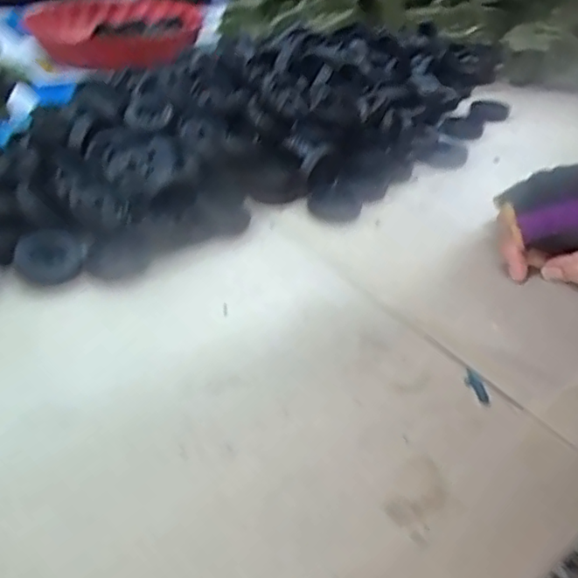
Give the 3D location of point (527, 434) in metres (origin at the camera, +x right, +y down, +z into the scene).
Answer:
(0.126, 0.077, 0.320)

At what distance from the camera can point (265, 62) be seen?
0.628m

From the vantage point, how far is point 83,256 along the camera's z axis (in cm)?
42.2

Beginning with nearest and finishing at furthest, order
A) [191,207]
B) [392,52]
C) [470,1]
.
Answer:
[191,207] < [392,52] < [470,1]

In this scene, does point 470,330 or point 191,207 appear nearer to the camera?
point 470,330

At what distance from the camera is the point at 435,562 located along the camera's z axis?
25.8cm

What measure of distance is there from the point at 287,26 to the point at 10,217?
1.546ft

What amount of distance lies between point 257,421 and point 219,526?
0.062 m

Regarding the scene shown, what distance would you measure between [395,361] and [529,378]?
76 mm

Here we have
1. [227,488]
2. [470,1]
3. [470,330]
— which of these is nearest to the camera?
[227,488]

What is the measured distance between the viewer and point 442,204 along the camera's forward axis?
1.761 ft

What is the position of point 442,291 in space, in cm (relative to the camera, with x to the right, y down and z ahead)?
(11.0, 0.2, 43.2)

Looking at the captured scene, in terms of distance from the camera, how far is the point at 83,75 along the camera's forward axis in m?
0.754

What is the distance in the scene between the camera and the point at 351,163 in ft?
1.763

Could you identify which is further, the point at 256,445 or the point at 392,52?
the point at 392,52

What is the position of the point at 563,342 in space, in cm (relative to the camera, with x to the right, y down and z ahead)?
(16.8, 3.3, 37.0)

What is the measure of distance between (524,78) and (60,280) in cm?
66.5

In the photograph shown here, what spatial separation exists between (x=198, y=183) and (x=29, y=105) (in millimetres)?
332

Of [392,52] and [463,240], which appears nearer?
[463,240]

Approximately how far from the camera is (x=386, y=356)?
1.203ft

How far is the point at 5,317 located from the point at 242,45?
0.482 metres

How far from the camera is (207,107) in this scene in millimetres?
559

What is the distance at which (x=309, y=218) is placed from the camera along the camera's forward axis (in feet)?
1.622
